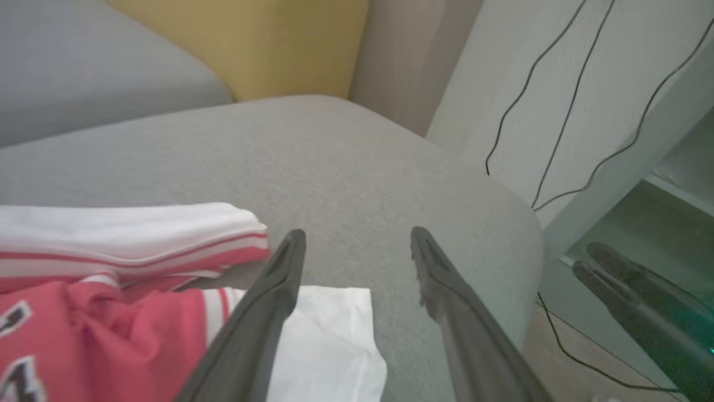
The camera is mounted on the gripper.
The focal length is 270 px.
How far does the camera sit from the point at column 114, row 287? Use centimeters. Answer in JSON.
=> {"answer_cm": 14}
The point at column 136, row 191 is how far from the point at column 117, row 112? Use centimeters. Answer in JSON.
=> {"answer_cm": 35}
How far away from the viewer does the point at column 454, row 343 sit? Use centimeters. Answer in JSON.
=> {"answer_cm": 7}
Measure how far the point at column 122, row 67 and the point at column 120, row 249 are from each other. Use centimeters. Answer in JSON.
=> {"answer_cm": 55}
